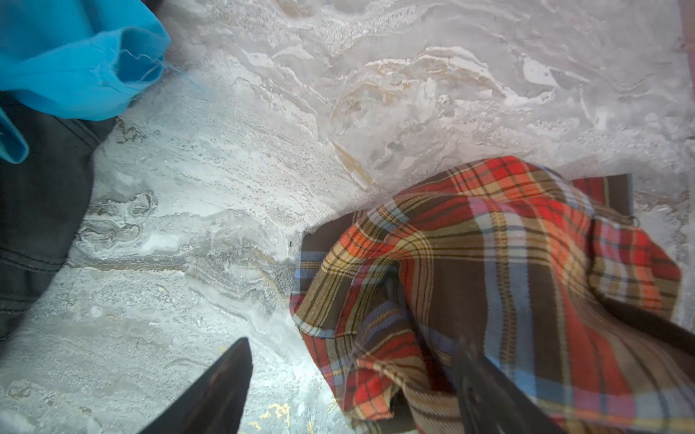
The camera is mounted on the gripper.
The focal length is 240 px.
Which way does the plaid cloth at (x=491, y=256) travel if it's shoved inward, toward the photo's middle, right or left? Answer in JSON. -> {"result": "left"}
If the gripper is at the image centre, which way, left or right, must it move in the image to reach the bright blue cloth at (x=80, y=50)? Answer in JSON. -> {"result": "left"}
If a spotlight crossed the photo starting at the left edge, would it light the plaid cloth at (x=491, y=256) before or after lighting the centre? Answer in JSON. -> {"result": "after"}
